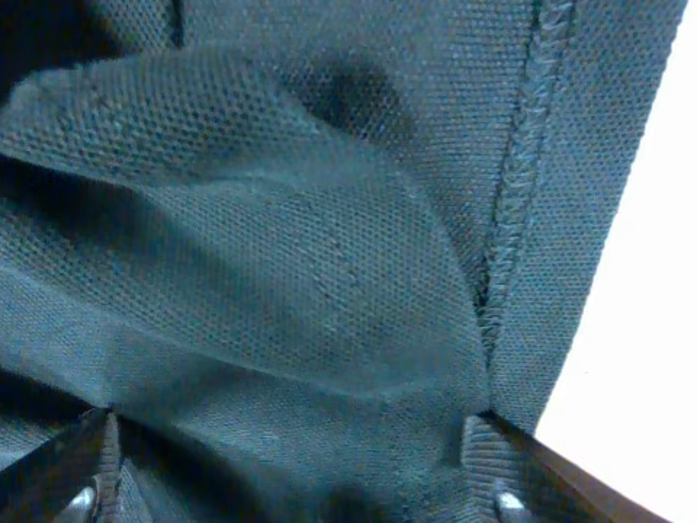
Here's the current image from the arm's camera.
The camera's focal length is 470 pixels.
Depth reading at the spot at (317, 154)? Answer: 6.6 cm, roughly.
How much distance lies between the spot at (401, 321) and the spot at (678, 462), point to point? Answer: That's roughly 7.1 cm.
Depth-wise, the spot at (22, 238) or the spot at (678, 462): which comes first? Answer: The spot at (22, 238) is closer to the camera.
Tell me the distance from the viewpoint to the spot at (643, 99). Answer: I'd estimate 6.8 cm.
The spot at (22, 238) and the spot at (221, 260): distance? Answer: That's roughly 3.0 cm.
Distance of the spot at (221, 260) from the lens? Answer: About 7.7 cm.
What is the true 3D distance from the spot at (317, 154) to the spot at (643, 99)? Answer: That's roughly 4.6 cm.
